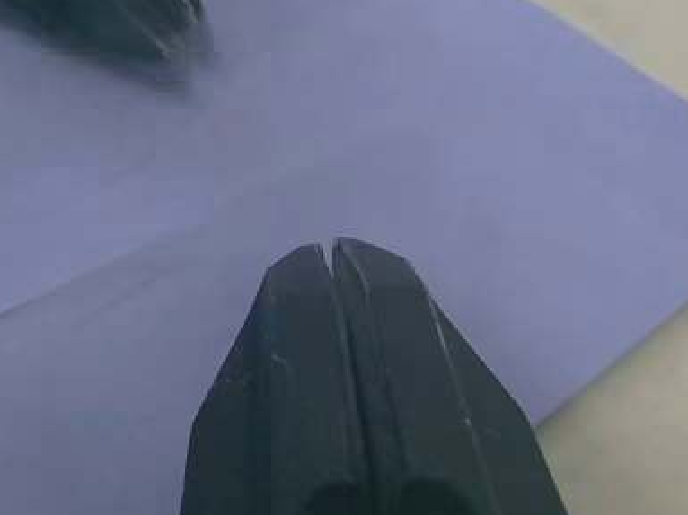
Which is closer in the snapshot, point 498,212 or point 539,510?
point 539,510

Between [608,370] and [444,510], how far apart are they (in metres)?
0.050

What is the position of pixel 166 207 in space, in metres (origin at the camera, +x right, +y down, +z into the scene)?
(-0.027, -0.007, 0.103)

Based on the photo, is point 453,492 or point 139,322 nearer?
point 453,492

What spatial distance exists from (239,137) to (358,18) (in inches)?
1.30

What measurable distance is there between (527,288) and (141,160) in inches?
2.36

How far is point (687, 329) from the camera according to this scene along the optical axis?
0.351 feet

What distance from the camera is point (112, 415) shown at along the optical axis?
0.292 ft

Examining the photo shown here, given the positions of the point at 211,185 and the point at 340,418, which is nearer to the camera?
the point at 340,418

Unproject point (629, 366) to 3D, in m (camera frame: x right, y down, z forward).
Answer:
(0.039, 0.015, 0.103)

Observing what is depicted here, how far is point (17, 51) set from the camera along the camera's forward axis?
0.105 m

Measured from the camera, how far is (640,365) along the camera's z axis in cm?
10.3

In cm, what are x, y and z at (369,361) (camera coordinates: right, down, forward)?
(0.2, 1.0, 7.0)

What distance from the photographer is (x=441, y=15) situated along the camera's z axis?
0.419 ft

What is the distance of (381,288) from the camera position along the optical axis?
77 millimetres

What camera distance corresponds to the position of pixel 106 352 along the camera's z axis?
9.2cm

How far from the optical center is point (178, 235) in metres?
0.101

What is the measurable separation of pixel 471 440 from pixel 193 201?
2.26 inches

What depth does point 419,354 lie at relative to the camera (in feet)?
0.230

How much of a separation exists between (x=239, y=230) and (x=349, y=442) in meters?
0.047
